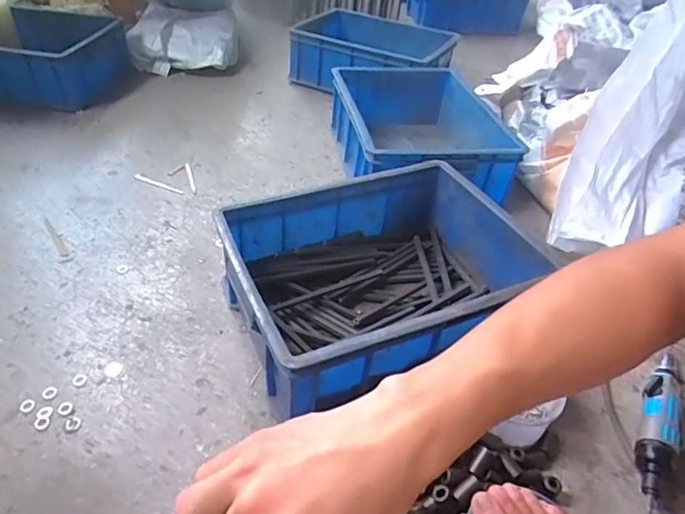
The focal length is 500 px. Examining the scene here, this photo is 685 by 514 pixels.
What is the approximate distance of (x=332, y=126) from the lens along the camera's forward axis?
1.18 m

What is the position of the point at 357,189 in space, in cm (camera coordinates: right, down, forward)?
(2.1, -10.9, 78.6)

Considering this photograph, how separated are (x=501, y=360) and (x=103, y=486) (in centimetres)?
47.1

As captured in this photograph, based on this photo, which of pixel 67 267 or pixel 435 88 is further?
pixel 435 88

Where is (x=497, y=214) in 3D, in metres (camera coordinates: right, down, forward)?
(0.229, -0.066, 0.757)

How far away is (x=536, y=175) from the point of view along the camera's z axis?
102.7cm

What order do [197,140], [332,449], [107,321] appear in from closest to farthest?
[332,449]
[107,321]
[197,140]

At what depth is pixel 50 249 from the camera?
815 millimetres

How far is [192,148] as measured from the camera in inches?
43.08

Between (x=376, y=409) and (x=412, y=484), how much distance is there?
0.134ft

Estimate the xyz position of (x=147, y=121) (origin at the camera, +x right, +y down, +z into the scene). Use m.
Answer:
(-0.484, -0.337, 1.171)

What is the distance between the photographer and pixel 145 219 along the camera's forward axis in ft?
2.94

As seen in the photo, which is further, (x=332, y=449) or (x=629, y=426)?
(x=629, y=426)

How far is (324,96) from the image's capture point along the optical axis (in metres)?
1.34

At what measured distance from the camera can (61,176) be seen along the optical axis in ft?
3.23

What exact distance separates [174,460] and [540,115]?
3.065 feet

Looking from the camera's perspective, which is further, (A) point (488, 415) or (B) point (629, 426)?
(B) point (629, 426)

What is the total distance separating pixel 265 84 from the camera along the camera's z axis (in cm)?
138.7

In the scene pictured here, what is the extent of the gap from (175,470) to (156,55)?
1180 millimetres

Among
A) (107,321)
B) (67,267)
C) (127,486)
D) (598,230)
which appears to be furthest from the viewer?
(598,230)

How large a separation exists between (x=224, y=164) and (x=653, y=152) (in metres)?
0.83

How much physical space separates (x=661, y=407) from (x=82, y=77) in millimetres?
1290

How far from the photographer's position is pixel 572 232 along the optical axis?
33.73 inches
